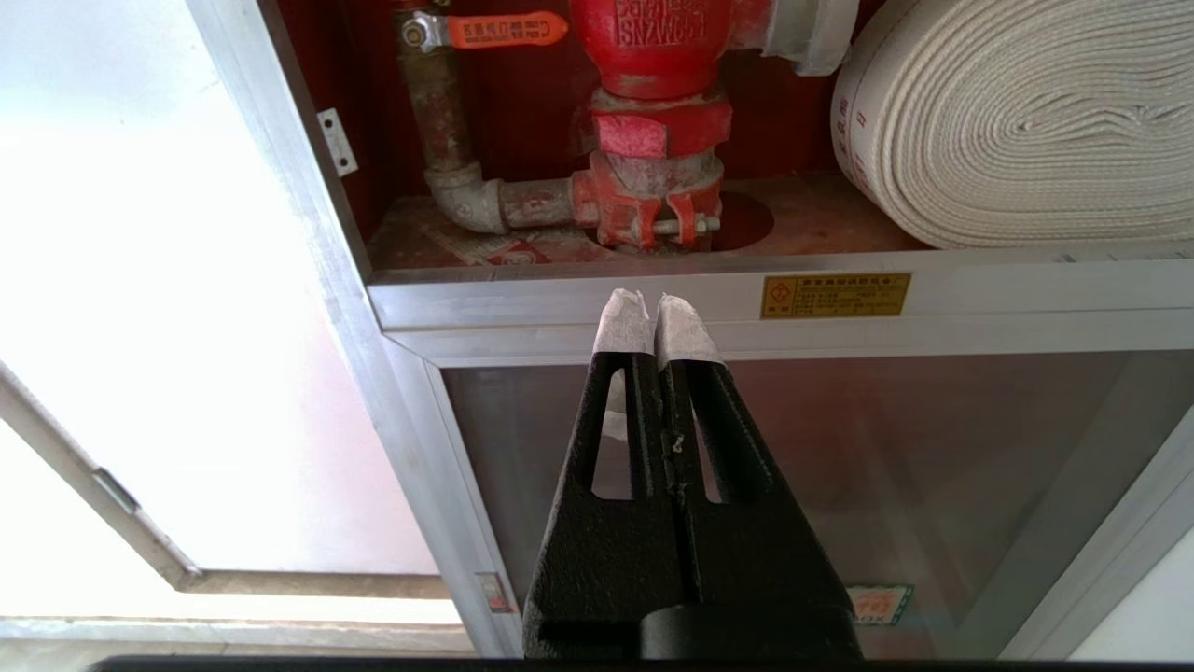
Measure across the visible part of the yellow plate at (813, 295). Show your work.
Actual size ≈ 9.2 cm
Edge pixels: (762, 297), (906, 294)
Size in pixels = √((906 - 762)² + (297 - 294)²) = 144 px
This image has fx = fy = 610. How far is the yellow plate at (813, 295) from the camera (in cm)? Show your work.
Depth = focal length · actual size / size in pixels = 610 · 9.2 / 144 = 39.0 cm
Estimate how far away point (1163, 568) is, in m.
0.537
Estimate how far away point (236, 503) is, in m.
0.973
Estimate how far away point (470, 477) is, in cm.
53.5
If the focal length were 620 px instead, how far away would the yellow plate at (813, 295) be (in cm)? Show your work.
Depth = focal length · actual size / size in pixels = 620 · 9.2 / 144 = 39.6 cm
